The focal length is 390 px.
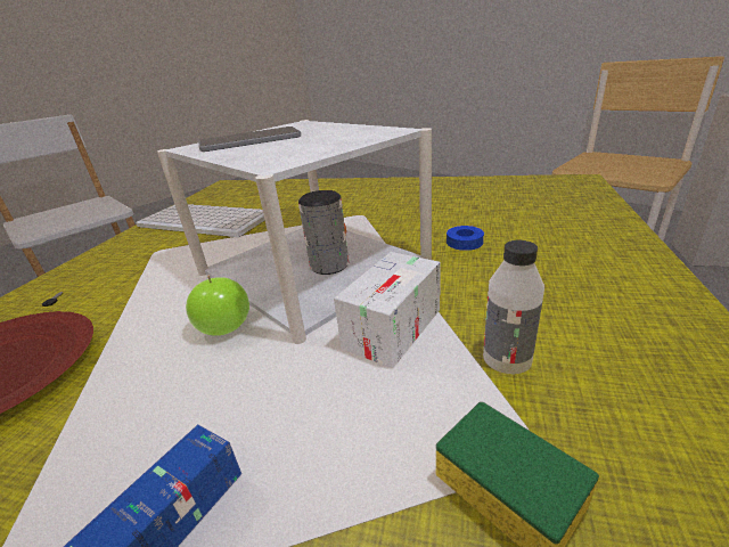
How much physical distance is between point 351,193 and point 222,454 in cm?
79.3

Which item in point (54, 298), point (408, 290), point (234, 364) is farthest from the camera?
point (54, 298)

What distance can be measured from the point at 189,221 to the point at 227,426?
37.4 cm

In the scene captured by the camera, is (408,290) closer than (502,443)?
No

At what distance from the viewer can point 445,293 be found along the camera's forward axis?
1.863 feet

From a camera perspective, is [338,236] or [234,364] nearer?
[234,364]

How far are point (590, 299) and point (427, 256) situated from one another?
24.0 centimetres

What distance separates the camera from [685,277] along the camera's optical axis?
55.0 centimetres

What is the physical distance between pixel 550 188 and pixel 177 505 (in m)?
0.934

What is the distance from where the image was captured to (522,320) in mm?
384

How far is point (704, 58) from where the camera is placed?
150.6cm

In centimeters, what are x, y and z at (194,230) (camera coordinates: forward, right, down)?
(64.7, -28.3, -7.1)

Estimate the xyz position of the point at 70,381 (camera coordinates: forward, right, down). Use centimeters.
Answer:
(47.2, -35.8, 13.1)

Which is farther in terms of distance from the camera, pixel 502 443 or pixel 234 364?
pixel 234 364

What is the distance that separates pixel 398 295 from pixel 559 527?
246 mm

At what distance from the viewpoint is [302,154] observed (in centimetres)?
47.5

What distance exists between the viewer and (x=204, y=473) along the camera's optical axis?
304 millimetres

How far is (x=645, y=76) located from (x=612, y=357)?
178.9 centimetres

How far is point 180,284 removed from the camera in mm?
661

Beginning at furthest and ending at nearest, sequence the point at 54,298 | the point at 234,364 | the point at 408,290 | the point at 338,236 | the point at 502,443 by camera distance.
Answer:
the point at 54,298 > the point at 338,236 > the point at 234,364 > the point at 408,290 > the point at 502,443

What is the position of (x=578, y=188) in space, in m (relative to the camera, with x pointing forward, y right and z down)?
(0.902, 0.496, -0.197)

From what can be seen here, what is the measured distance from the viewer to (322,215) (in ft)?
1.885

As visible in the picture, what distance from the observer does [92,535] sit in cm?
26.5
